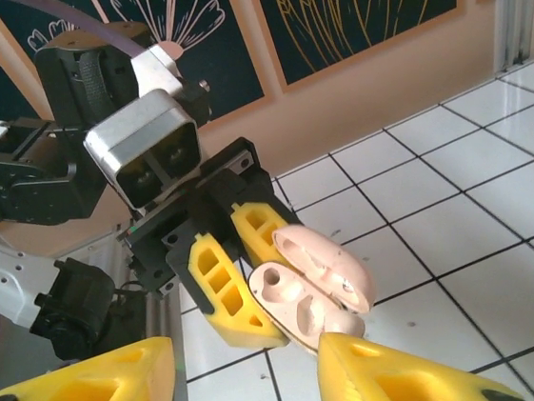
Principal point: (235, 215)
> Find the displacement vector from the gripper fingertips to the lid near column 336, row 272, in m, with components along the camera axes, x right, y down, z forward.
(0.039, -0.011, 0.061)
